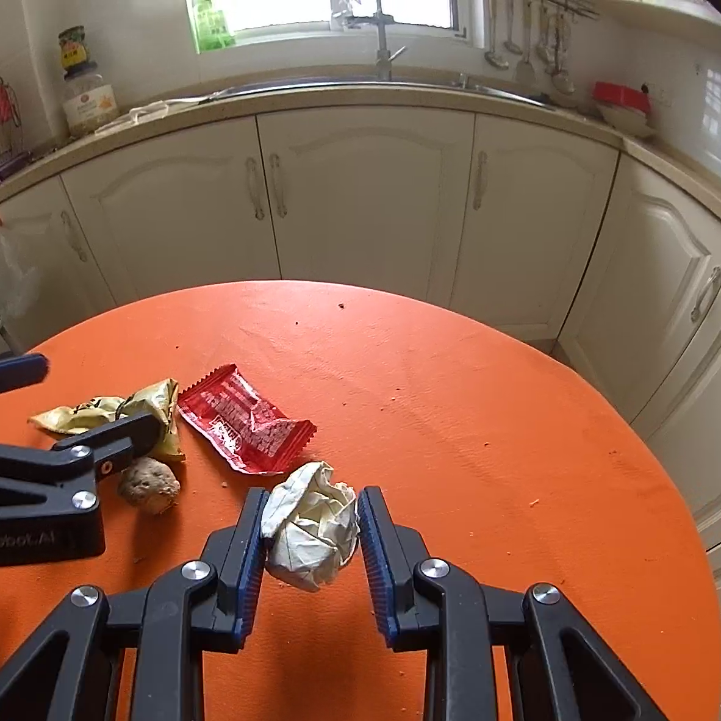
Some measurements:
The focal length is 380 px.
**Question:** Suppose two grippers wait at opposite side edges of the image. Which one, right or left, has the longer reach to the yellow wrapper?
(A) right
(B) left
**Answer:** A

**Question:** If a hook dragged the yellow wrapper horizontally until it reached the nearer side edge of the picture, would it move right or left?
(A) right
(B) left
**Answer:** B

